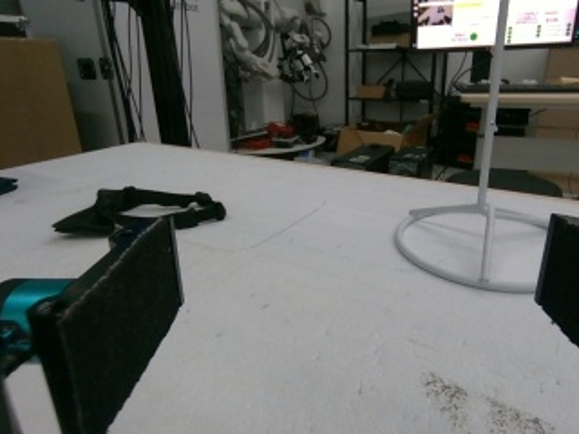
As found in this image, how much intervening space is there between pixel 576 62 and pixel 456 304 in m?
2.431

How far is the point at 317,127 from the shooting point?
3.482 metres

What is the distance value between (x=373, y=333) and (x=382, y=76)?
11.229 feet

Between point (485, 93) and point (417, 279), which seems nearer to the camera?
point (417, 279)

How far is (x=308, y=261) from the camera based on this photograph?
0.921 ft

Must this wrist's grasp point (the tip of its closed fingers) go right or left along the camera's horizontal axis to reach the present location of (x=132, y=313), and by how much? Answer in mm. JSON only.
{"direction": "left", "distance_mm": 45}

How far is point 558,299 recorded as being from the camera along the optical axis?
0.280 ft

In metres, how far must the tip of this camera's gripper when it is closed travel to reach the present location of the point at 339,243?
0.195

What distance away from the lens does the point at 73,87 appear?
230.0 centimetres

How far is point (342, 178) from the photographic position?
0.465m

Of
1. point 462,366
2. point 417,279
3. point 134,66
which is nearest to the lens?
point 462,366

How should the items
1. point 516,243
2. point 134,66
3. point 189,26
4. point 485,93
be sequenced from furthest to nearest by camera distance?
point 189,26, point 134,66, point 485,93, point 516,243

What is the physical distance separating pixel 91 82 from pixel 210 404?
7.977 ft

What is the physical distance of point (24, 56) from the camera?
175.4 cm

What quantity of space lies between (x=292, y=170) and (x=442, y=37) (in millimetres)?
1400

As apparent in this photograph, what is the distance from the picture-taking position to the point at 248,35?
3023 millimetres

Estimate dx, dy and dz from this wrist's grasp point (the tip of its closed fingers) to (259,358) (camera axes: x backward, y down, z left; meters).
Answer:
(-0.080, 0.063, 0.031)

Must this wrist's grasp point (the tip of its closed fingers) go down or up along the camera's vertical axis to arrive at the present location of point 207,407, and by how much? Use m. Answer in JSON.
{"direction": "down", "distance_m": 0.074}

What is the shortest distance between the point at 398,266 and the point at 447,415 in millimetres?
121

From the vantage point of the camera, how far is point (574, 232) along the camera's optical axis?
0.265 feet

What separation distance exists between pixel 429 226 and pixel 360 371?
0.178 meters

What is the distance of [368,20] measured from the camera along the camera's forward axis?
10.611 feet

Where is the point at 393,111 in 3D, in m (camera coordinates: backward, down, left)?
(-3.211, -0.879, -0.867)

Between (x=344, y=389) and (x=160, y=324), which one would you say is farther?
(x=344, y=389)

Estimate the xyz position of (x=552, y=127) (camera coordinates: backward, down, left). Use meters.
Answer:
(-1.982, -0.476, -1.399)

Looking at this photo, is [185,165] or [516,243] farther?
[185,165]

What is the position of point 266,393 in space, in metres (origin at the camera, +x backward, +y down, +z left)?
(-0.172, 0.077, 0.010)
